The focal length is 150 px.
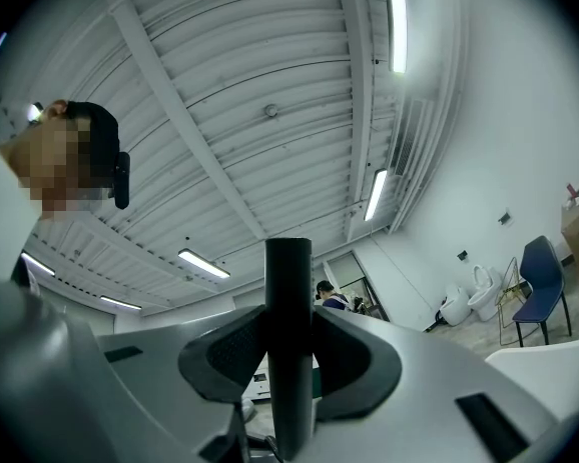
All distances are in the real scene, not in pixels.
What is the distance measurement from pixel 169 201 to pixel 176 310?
4.163 m

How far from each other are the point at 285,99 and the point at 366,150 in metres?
1.097

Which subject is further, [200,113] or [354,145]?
[354,145]

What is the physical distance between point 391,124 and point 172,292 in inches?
224.77

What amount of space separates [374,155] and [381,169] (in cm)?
30.7

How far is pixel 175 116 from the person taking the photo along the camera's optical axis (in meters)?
0.848

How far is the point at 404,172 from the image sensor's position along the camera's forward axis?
2.019m

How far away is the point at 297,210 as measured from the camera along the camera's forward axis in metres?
2.426

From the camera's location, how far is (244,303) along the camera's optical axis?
3630 mm

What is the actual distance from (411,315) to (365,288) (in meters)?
1.225

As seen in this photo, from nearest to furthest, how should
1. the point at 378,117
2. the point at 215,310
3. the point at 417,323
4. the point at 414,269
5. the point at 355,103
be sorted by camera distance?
the point at 355,103 < the point at 378,117 < the point at 417,323 < the point at 414,269 < the point at 215,310

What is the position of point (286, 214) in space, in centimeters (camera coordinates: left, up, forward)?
(4.1, 27.6, 241.9)

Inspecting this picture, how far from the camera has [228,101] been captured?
102.9 cm

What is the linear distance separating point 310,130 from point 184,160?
1345 mm

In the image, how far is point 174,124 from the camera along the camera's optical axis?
88.3cm

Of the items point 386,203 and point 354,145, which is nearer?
point 354,145

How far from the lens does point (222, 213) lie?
1.979 meters

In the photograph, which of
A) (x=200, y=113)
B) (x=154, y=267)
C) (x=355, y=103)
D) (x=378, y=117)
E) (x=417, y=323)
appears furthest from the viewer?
(x=417, y=323)

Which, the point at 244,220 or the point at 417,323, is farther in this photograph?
the point at 417,323

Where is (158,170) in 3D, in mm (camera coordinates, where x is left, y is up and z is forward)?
(1364, 647, 1227)

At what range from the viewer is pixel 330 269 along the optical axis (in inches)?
138.84

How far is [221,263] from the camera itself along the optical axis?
2905 mm

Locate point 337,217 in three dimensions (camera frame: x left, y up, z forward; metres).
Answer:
(-0.948, 0.283, 2.923)
